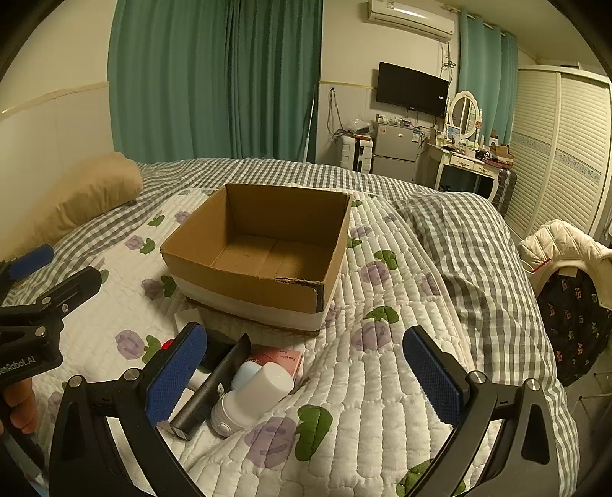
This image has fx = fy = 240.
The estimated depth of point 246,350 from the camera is 26.5 centimeters.
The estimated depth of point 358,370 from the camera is 19.0 centimeters.
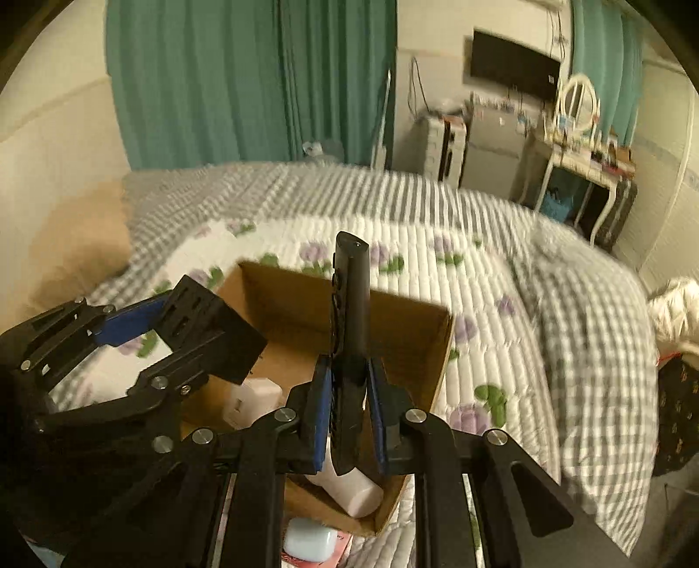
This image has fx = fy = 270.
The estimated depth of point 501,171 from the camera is 158.9 centimeters.
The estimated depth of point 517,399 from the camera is 21.7 centimeters.
